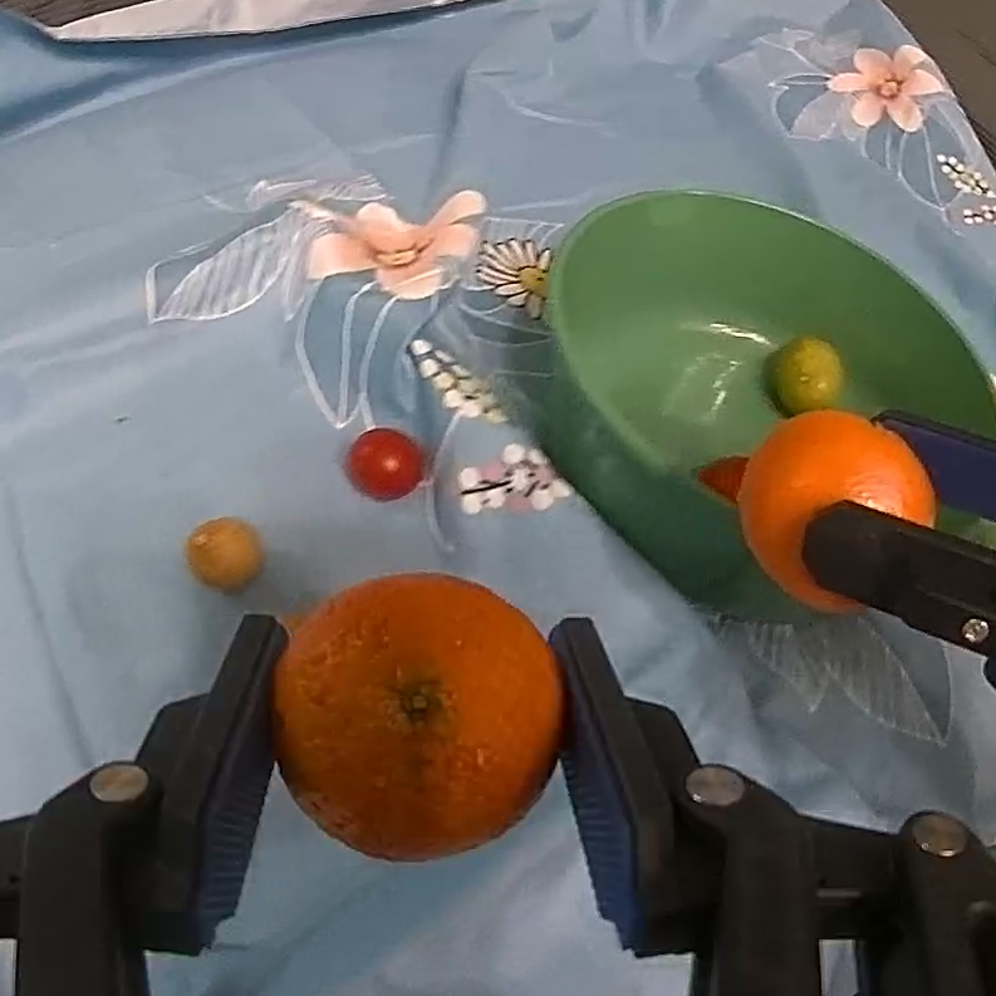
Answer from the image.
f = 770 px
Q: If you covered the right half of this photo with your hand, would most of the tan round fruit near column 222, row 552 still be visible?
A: yes
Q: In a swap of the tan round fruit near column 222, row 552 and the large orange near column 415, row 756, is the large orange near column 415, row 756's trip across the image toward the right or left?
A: left
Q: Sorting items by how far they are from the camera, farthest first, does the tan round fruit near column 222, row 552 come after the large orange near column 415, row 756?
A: no
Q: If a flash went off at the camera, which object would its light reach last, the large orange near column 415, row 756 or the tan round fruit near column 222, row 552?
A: the tan round fruit
